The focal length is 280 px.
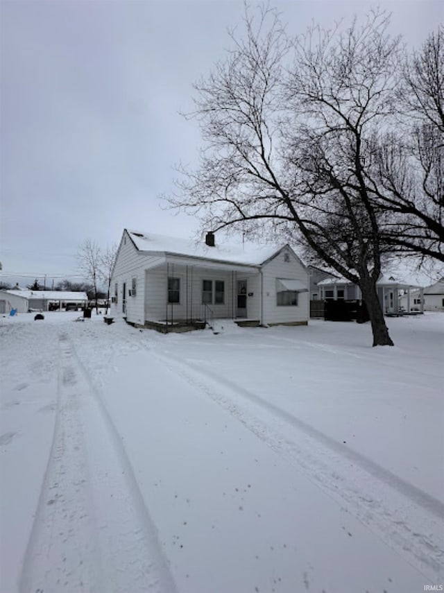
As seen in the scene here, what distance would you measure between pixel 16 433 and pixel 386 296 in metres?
28.2

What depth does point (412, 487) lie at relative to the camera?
7.41 feet

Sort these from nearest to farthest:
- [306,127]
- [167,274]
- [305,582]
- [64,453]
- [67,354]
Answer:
[305,582] → [64,453] → [67,354] → [306,127] → [167,274]

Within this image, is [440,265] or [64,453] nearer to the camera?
[64,453]

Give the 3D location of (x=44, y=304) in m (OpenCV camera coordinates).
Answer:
(-34.46, 1.48, 53.47)

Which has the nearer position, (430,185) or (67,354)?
(67,354)

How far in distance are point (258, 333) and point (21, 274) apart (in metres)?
82.9

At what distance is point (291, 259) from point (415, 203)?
6.61 meters

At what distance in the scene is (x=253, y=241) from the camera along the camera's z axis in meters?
11.9

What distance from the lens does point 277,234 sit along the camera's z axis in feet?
38.0

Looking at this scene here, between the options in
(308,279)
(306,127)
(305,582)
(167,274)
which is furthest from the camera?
(308,279)

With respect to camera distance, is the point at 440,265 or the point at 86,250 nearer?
the point at 440,265

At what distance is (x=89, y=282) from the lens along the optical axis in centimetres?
3756

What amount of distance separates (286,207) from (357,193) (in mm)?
2697

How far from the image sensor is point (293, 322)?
16531 mm

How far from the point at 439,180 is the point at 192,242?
11.7 m

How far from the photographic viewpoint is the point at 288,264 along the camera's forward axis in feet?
54.0

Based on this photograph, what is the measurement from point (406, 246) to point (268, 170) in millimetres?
6453

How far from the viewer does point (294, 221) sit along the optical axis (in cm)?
1042

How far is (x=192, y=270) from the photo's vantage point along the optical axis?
46.4 ft

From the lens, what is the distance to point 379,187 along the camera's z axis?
1097 centimetres

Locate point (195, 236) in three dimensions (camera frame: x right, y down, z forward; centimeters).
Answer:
(-105, -244, 1113)

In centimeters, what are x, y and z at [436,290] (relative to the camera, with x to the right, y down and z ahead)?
(4005, -104, 5147)
